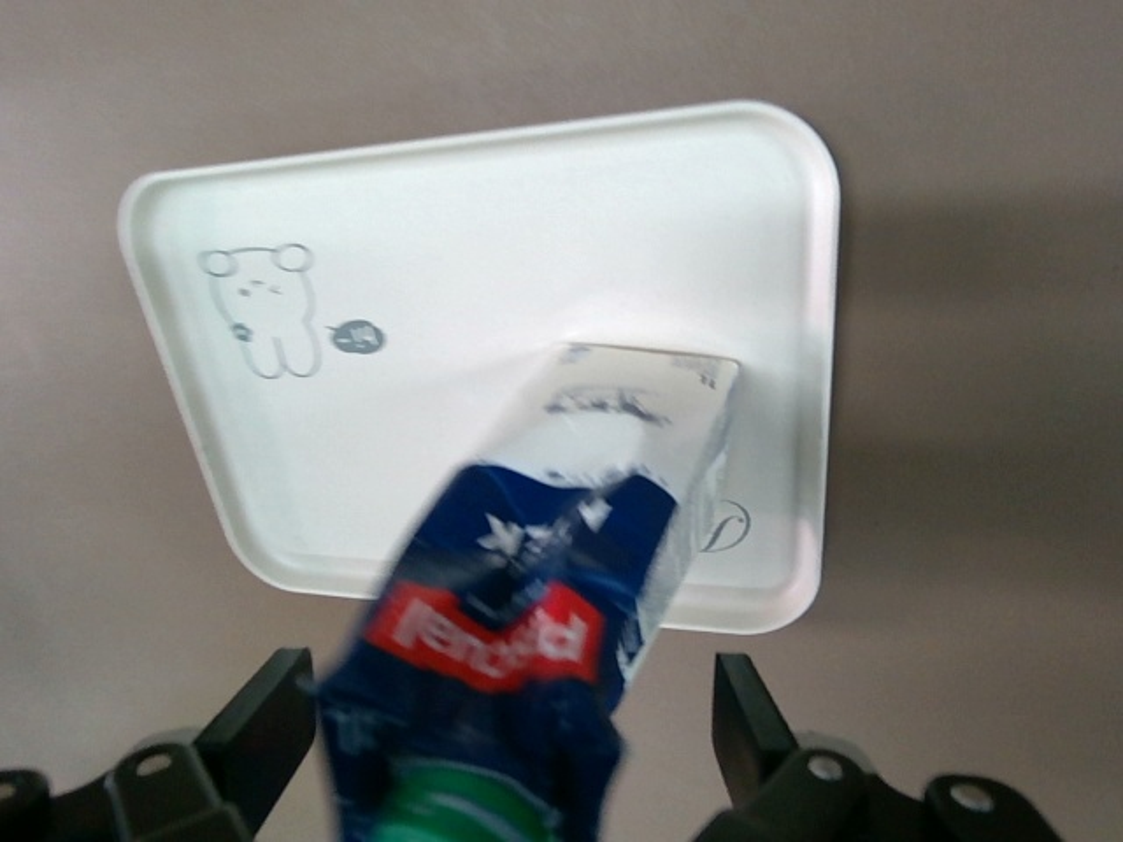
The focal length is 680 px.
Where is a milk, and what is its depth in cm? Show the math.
Position in the image: (544, 579)
Endpoints: (401, 553), (651, 640)
Size in pixels = sqrt((651 - 401)**2 + (640 - 553)**2) = 265 px
Physical size ~ 5.7 cm
Distance = focal length * physical size / size in pixels = 680 * 5.7 / 265 = 14.6 cm
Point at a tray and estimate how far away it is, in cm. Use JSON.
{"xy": [527, 264], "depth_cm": 27.5}
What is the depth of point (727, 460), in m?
0.284
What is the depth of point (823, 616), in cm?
30.7
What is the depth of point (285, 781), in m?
0.134
